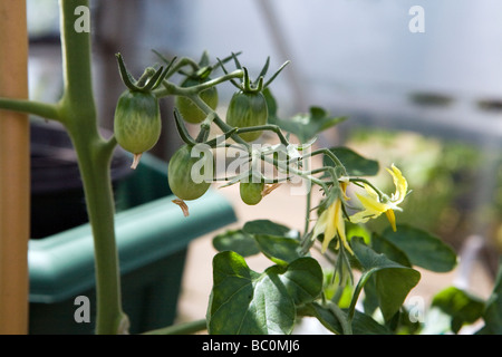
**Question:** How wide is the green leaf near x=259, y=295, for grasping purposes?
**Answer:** 0.050m.

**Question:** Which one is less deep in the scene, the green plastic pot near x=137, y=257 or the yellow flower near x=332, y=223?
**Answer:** The yellow flower.

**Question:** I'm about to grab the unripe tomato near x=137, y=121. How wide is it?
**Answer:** 0.019m.

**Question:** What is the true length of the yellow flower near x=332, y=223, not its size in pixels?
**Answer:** 0.029m.

